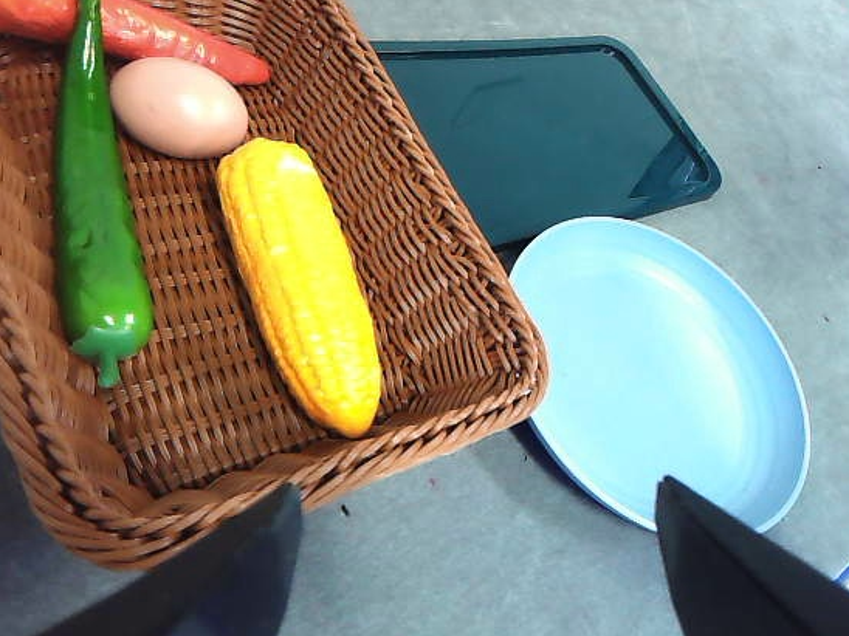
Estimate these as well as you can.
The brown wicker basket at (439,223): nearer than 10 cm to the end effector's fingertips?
No.

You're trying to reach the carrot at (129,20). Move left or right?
Left.

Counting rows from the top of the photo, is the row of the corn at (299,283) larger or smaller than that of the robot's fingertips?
Smaller.

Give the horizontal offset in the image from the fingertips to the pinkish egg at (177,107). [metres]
Left by 0.136 m.

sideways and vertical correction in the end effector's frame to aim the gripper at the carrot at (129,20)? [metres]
Left by 0.161 m and up by 0.091 m.

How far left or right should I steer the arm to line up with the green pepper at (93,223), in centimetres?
Left by 15.3 cm.

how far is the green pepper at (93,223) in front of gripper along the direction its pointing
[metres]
0.171 m.

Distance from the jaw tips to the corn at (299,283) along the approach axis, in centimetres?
16.8 cm.

